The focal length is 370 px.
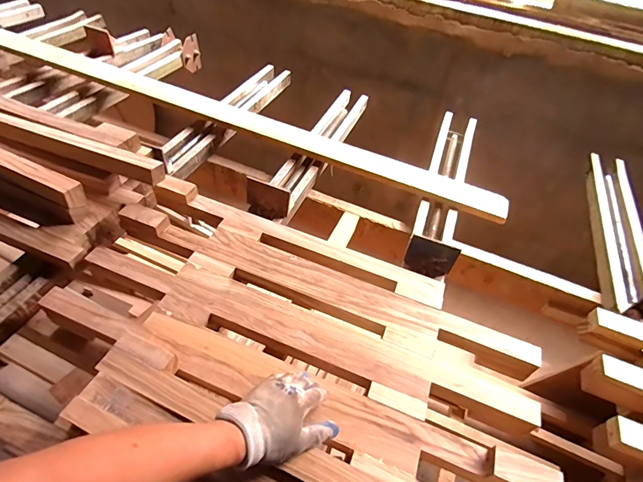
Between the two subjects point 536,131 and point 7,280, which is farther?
point 536,131

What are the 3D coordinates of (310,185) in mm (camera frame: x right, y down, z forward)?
(-35, -173, 1157)

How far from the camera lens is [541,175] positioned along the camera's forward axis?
1858mm

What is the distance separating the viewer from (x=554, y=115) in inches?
65.37

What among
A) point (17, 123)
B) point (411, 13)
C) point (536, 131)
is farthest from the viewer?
point (536, 131)

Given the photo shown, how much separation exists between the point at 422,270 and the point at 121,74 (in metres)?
1.611

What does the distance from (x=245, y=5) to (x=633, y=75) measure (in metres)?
1.665

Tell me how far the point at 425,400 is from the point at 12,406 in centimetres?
68.2

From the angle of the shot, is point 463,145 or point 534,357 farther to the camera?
point 463,145

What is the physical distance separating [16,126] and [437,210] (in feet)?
3.825

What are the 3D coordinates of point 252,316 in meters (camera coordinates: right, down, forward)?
(-0.138, 0.150, 0.738)

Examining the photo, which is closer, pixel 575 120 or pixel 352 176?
pixel 575 120

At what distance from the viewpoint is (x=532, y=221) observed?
2.013 meters

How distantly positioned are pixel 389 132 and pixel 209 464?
1.815 metres

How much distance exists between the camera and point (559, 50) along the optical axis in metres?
1.456

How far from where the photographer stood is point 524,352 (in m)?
0.727

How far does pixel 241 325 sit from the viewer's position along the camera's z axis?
72.5 centimetres

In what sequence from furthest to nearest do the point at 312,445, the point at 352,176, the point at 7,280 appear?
the point at 352,176 > the point at 7,280 > the point at 312,445

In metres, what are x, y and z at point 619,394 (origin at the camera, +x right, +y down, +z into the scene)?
(0.580, 0.300, 0.725)

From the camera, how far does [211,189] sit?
4.352ft

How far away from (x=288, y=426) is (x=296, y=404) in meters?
0.032

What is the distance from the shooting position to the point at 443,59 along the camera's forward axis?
161.2 centimetres

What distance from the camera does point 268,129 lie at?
1415 mm
